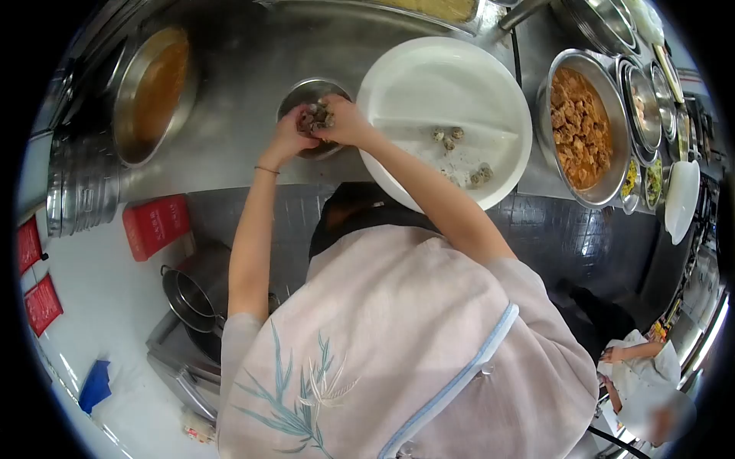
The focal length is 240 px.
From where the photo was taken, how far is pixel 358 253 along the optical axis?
0.931ft

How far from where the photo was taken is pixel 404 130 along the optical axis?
18.75 inches

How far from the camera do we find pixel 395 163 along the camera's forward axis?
0.32 m

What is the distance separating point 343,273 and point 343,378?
0.12m

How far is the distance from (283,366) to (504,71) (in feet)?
2.05

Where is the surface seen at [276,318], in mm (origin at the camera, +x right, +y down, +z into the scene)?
(-95, 85, 199)

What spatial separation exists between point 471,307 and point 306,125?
0.42 m

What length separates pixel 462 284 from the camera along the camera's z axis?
0.665 ft

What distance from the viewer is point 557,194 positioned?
520 mm

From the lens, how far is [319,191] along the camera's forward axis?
1.31 m

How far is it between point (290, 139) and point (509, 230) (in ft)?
5.07

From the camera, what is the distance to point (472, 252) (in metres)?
0.29

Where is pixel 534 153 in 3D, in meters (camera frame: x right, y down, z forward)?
(0.400, -0.193, 0.477)

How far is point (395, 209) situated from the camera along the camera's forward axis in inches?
19.82

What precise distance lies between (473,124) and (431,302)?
1.387ft

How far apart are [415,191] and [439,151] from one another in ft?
0.70

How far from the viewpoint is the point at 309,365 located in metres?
0.18

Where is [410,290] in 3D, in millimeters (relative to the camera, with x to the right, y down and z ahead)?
(34, 60, 228)
